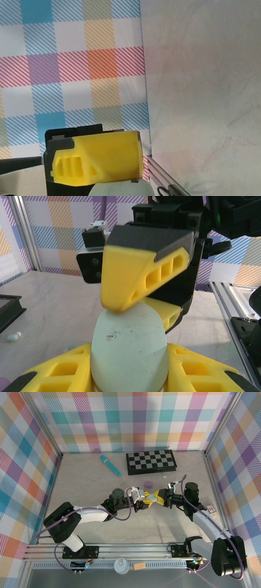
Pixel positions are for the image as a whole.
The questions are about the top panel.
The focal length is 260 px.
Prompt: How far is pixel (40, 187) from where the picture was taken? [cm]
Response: roughly 17.8 cm

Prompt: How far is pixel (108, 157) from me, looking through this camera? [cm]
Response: roughly 11.7 cm

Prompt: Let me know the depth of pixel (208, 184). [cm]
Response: roughly 44.4 cm

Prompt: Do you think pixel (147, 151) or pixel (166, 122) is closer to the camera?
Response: pixel (166, 122)

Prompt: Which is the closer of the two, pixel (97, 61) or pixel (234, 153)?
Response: pixel (234, 153)

